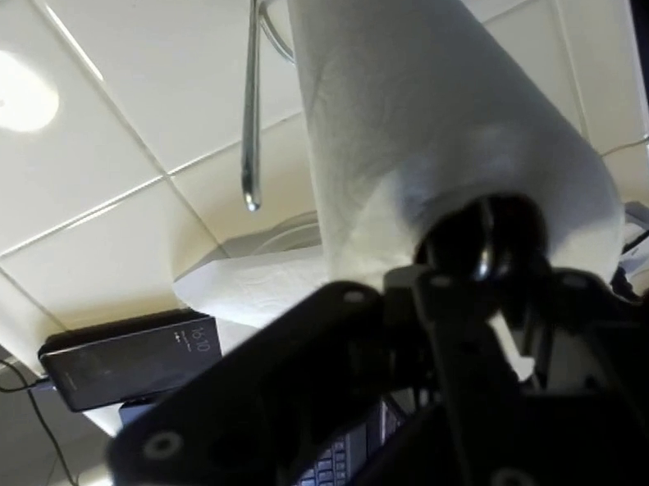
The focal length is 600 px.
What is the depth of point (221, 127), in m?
0.434
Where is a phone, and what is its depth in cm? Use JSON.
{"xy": [134, 359], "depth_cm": 52.0}
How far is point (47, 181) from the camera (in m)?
0.434
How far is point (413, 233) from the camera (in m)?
0.156
